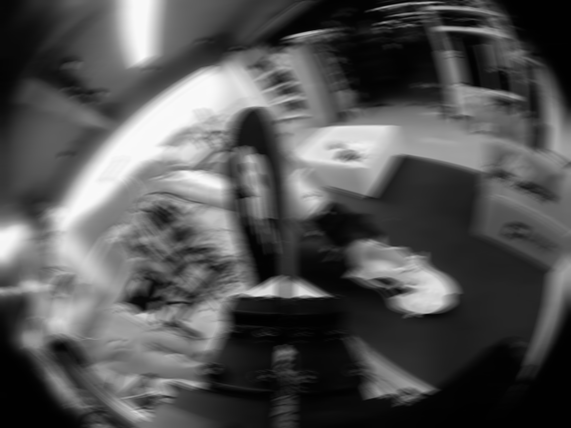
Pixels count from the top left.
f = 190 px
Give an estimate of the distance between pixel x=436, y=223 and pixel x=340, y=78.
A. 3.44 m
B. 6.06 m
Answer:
A
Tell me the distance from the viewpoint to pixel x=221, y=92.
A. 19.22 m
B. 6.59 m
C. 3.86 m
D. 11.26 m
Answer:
C
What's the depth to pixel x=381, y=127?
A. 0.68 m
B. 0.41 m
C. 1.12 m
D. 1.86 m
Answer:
A
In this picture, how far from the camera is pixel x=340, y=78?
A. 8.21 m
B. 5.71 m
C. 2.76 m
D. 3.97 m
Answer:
C
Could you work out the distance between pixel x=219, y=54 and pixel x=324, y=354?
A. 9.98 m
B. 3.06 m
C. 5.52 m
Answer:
C
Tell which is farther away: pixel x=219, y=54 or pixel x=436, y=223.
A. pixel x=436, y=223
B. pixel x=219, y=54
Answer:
B
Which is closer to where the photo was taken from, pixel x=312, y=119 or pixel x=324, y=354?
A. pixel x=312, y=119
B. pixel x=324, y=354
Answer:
B
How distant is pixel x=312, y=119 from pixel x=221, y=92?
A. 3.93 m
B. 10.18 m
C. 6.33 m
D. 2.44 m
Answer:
D
